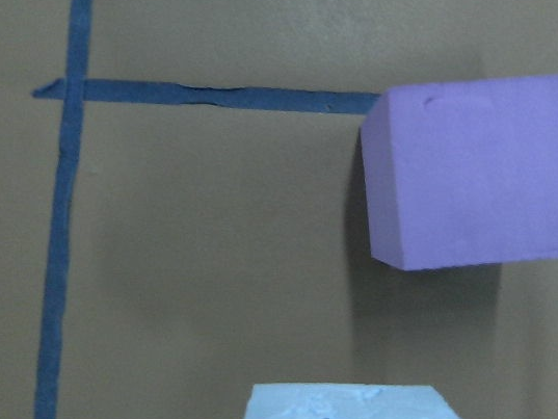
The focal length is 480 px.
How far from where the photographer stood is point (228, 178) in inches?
8.63

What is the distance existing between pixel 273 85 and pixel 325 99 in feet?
0.082

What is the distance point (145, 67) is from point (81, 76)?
30 mm

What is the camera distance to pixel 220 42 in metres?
0.223

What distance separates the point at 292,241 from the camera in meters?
0.218

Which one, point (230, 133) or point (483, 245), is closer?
point (483, 245)

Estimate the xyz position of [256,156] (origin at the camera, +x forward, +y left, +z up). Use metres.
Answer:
(0.220, 0.010, 0.024)

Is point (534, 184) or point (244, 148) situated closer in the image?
point (534, 184)

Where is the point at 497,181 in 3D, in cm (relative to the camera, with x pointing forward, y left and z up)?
(16.2, -7.5, 1.0)

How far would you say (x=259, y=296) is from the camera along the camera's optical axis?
0.713ft

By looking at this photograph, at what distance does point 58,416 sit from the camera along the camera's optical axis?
0.714 ft

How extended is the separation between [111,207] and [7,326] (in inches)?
2.74

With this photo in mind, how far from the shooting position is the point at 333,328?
21.7cm

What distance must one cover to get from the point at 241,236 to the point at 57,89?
4.23 inches

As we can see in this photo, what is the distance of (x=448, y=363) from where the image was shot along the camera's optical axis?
0.709ft

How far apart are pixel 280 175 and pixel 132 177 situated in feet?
0.219

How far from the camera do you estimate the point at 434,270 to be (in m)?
0.217

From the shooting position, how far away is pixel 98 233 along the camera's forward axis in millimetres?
219

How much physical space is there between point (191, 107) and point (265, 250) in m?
0.074

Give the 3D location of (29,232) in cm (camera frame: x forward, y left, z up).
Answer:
(21.9, 11.2, -1.0)

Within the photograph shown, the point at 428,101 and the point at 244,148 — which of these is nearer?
the point at 428,101
